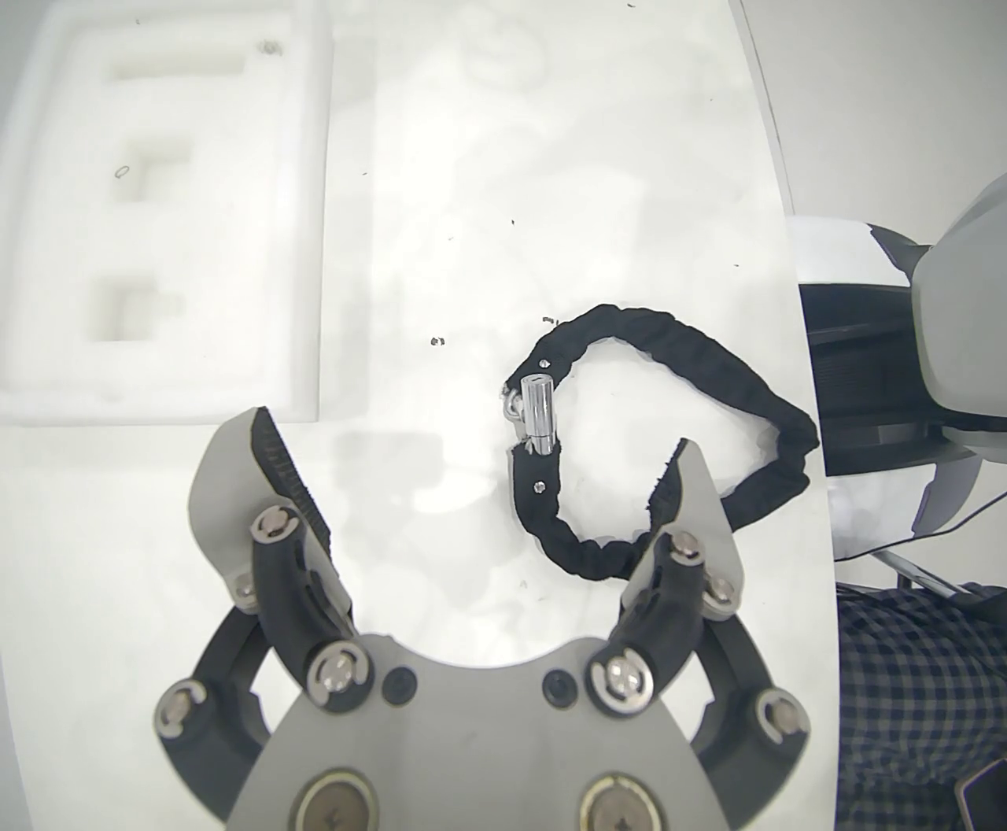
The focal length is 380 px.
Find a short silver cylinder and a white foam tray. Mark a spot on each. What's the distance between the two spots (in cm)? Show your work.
Short silver cylinder: at (536, 388), depth ≈ 22.7 cm
White foam tray: at (162, 145), depth ≈ 22.3 cm
Offset across the image ≈ 28.6 cm
Depth offset = 22.7 - 22.3 = 0.4 cm
Total distance = √(offset across the image² + depth offset²) = √(28.6² + 0.4²) = 28.6 cm
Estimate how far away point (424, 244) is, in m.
0.26
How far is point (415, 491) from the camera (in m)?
0.25
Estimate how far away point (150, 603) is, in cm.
22.0
